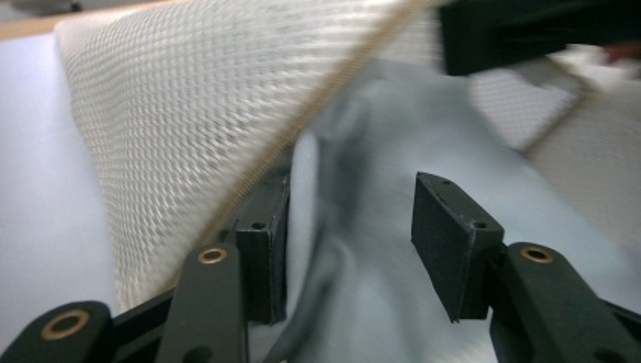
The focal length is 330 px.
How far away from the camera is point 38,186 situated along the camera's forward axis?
17.5 cm

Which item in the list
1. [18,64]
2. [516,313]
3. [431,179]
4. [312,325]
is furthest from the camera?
[18,64]

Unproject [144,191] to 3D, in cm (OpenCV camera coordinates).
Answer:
(-7.0, 0.4, 12.9)

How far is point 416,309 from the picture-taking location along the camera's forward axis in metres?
0.139

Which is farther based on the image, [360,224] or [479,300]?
[360,224]

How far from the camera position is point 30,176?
17.9cm

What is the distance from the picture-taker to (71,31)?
268mm

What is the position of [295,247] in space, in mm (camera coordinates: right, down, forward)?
(-7, 18, 92)

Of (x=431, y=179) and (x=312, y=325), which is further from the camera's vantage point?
(x=312, y=325)

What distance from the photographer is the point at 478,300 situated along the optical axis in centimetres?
7.5

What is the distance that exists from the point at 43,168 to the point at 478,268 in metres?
0.223

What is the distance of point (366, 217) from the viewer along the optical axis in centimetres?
17.7

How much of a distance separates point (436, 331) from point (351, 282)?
0.136ft

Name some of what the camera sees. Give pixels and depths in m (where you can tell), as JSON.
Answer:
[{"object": "mesh", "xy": [188, 114]}, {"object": "grey cloth", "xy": [363, 250], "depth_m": 0.165}]

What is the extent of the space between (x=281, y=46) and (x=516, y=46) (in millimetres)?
75

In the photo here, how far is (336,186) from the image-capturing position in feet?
0.606

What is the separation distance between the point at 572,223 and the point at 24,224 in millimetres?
290

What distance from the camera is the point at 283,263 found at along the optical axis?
0.278 feet
